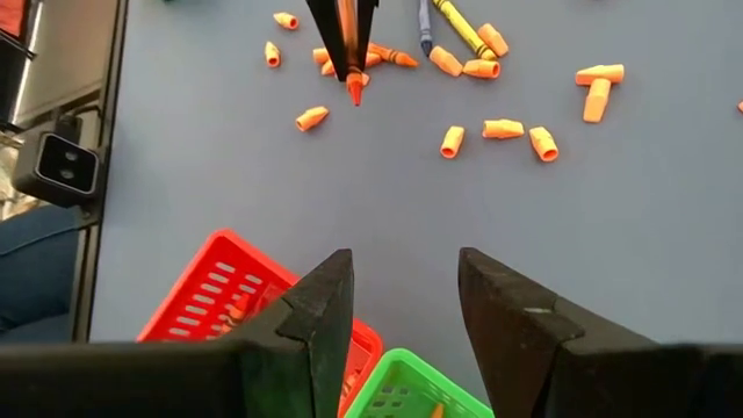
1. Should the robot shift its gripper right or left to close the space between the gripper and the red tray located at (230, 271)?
left
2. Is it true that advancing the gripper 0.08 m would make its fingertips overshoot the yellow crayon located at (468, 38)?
no
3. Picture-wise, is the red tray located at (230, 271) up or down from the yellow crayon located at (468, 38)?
down
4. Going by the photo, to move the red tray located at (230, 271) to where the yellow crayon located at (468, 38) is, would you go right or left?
right
